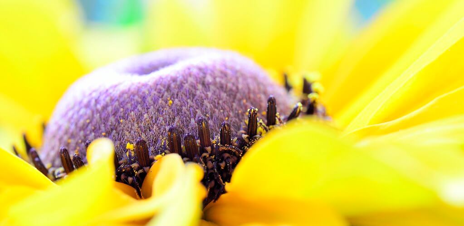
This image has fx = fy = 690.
<question>what is distance of the fuzzy purple cone to the camera</question>
<answer>~0.044 m</answer>
